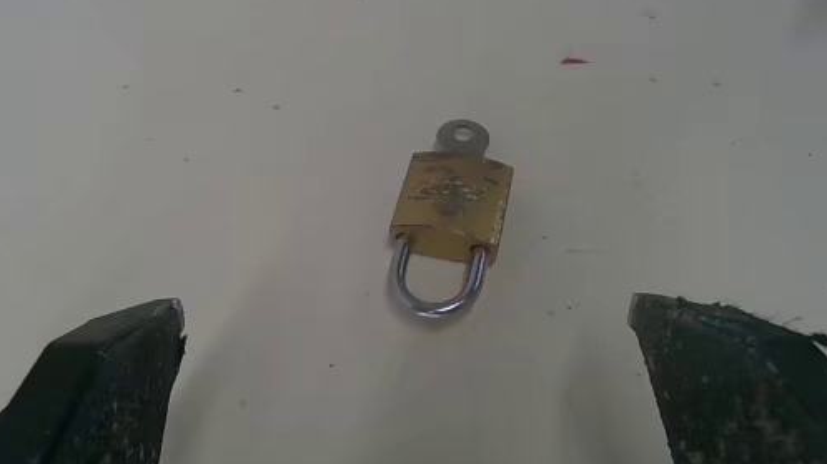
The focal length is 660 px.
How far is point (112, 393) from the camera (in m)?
0.074
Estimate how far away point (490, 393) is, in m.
0.128
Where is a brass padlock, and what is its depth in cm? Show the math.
Pixel: (453, 193)
Opposite edges: (398, 204), (500, 235)
Size in the image = sqrt((500 - 398)**2 + (235 - 204)**2) = 107 px
Actual size ~ 2.3 cm
Depth = focal length * actual size / size in the image = 660 * 2.3 / 107 = 14.2 cm
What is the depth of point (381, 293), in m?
0.145
